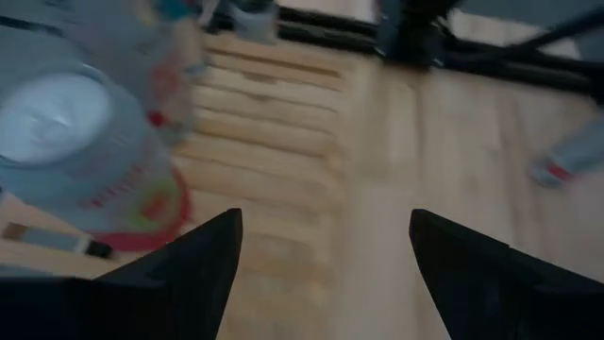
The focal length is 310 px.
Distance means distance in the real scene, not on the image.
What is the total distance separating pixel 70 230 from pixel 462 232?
250mm

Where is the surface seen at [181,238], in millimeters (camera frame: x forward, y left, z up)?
(79, 32, -17)

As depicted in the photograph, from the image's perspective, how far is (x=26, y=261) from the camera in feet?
0.672

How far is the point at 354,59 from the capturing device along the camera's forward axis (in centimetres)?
56.6

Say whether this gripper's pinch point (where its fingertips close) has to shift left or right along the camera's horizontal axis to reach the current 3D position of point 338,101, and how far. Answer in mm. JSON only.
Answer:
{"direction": "right", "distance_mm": 23}

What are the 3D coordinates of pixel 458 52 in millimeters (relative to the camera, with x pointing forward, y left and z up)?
(568, -289, 225)

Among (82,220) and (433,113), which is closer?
(82,220)

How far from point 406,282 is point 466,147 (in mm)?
246

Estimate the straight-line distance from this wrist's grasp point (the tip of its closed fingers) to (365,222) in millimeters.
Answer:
317

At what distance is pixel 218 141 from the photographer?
0.262 m

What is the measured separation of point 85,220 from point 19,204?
131mm

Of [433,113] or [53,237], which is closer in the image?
[53,237]

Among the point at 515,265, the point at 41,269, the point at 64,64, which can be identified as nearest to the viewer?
the point at 515,265

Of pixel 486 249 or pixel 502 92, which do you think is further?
pixel 502 92

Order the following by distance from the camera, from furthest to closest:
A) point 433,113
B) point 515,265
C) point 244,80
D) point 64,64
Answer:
point 433,113, point 244,80, point 64,64, point 515,265

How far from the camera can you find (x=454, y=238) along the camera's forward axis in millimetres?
81

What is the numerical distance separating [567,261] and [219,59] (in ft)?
1.674

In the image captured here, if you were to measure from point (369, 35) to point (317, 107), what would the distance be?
375 mm

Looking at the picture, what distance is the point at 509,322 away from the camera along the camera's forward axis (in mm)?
63

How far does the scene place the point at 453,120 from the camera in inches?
20.20

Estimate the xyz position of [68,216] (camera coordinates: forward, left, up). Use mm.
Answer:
(141, 110, -20)

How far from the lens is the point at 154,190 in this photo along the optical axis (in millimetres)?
164

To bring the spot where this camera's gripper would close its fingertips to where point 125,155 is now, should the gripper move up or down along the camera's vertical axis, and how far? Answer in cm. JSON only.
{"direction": "up", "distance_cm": 2.7}

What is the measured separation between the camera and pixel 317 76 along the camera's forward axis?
1.009ft

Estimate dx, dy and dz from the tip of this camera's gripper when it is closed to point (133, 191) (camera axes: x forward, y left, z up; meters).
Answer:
(0.039, 0.094, 0.010)

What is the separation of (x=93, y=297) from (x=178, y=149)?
0.748 ft

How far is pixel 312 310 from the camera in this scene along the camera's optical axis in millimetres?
203
